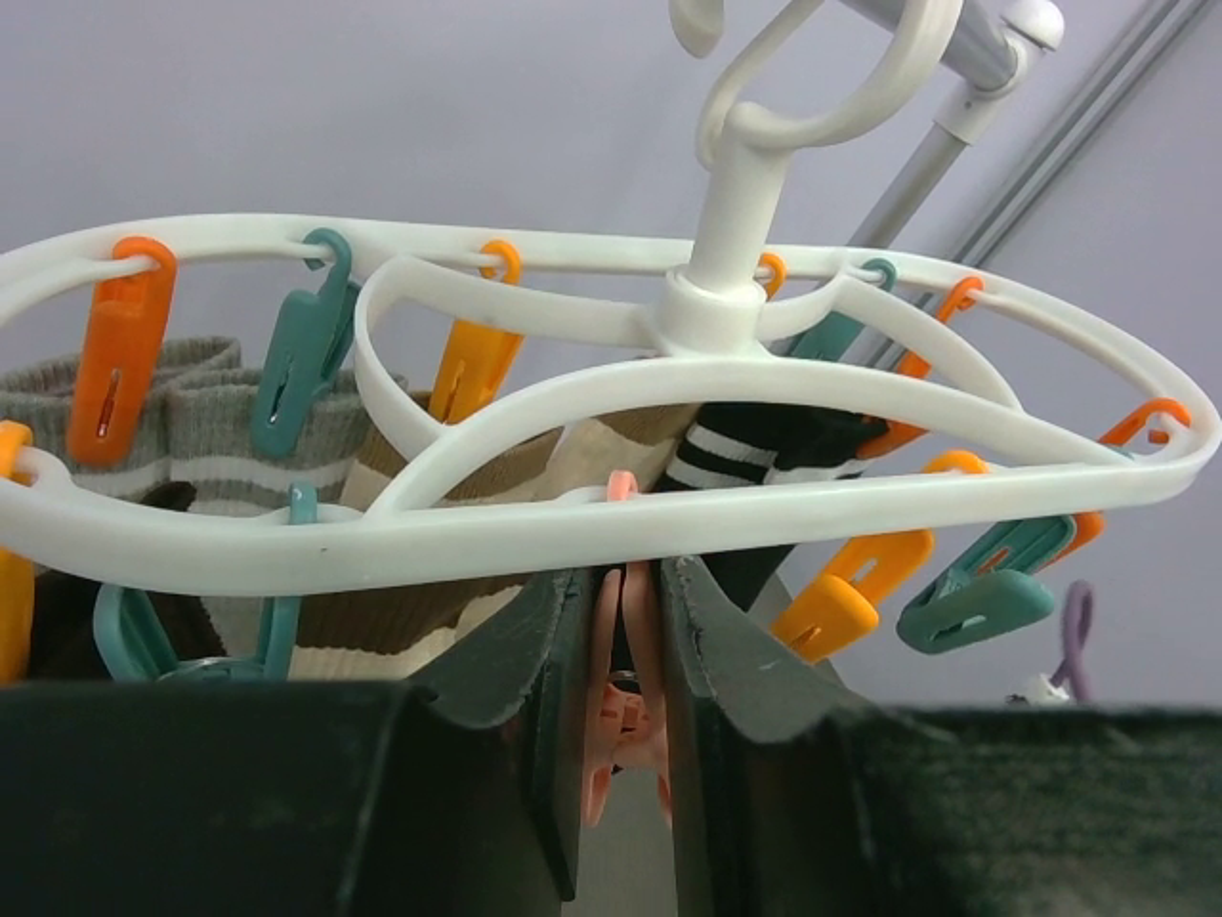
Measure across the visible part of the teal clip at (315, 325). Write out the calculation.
True span: about 5.5 cm
Edge pixels: (272, 455), (344, 240)
Apparent span = sqrt((344 - 272)^2 + (455 - 240)^2) = 227 px
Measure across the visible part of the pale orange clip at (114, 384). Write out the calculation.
True span: about 5.1 cm
Edge pixels: (99, 465), (144, 237)
Apparent span = sqrt((144 - 99)^2 + (465 - 237)^2) = 232 px
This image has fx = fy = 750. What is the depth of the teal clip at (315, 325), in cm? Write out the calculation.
Depth = focal length * true span / apparent span = 750 * 5.5 / 227 = 18.2 cm
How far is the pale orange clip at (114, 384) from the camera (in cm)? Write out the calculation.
Depth = focal length * true span / apparent span = 750 * 5.1 / 232 = 16.5 cm
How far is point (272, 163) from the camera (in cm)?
46.0
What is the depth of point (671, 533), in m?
0.126
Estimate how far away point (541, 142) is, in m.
0.523
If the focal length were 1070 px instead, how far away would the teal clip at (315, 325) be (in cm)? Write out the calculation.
Depth = focal length * true span / apparent span = 1070 * 5.5 / 227 = 25.9 cm
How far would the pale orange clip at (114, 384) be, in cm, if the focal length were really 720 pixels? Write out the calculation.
Depth = focal length * true span / apparent span = 720 * 5.1 / 232 = 15.8 cm
